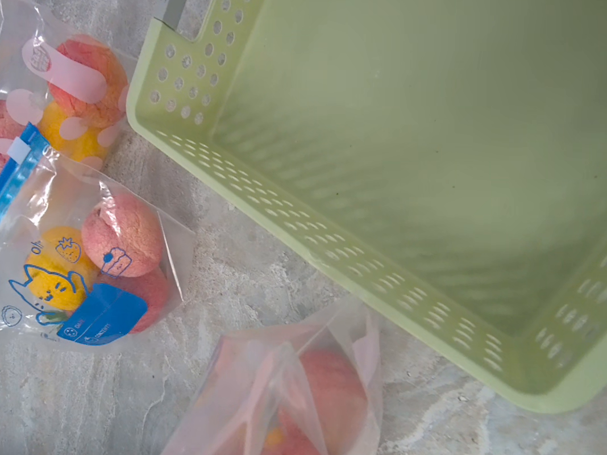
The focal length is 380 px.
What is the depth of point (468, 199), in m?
0.241
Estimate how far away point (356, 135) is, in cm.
27.4
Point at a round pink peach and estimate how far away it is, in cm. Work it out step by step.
Position in the image: (123, 232)
Opposite edges: (83, 242), (161, 229)
Apparent size = √((161 − 83)² + (242 − 229)²) = 79 px
True size ≈ 5.8 cm
Depth = focal length × true size ÷ apparent size = 380 × 5.8 ÷ 79 = 27.9 cm
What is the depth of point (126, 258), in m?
0.293
